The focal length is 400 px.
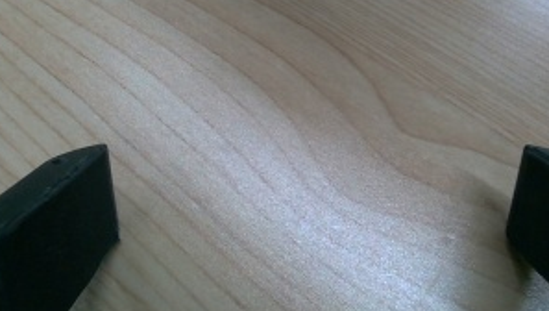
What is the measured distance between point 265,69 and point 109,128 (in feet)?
0.156

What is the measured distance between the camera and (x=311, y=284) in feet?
0.318

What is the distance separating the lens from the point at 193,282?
0.097 meters

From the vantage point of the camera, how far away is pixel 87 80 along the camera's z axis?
11.8 cm

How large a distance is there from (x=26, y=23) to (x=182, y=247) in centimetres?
9.0

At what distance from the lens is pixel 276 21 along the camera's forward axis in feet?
0.413

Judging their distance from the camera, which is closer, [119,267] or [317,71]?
[119,267]

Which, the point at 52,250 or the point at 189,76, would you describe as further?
the point at 189,76

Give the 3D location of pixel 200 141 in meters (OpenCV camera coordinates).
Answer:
(-0.020, -0.004, 0.111)

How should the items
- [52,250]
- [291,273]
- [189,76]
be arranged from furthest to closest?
[189,76] > [291,273] > [52,250]

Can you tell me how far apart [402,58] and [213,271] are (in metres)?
0.081

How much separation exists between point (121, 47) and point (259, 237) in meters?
0.072

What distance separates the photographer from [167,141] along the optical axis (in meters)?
0.111

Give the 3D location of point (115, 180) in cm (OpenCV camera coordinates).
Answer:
(-4.2, 0.7, 10.7)

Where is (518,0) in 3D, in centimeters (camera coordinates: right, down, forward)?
(8.0, -5.1, 12.9)

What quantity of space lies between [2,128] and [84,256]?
6.3 centimetres

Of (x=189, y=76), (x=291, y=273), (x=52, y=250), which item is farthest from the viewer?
(x=189, y=76)

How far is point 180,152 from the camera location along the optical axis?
4.31 inches

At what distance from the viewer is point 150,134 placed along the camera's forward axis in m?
0.111

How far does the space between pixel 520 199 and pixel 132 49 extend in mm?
111

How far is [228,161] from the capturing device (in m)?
0.108

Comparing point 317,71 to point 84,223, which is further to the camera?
point 317,71

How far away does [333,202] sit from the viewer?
10.4 centimetres
